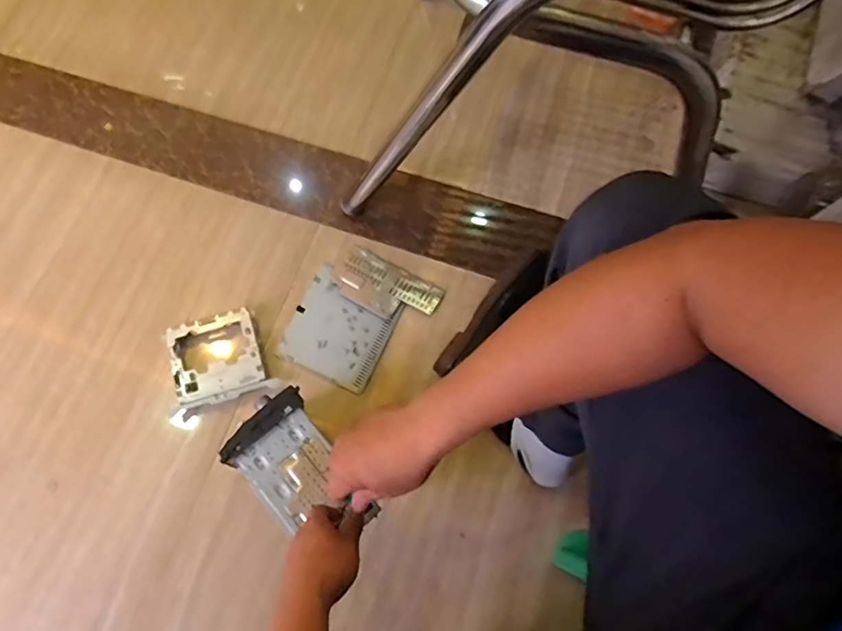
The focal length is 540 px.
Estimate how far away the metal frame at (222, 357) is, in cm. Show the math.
Opposite edges: (174, 414), (275, 379)
True span ≈ 16.5 cm
Apparent span = √((275 − 174)² + (414 − 379)²) = 107 px
Distance = focal length × true span ÷ apparent span = 540 × 16.5 ÷ 107 = 83.3 cm
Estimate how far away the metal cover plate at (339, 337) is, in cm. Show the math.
Opposite edges: (331, 266), (282, 359)
True span ≈ 17.0 cm
Apparent span = √((331 − 282)² + (359 − 266)²) = 105 px
Distance = focal length × true span ÷ apparent span = 540 × 17.0 ÷ 105 = 87.4 cm
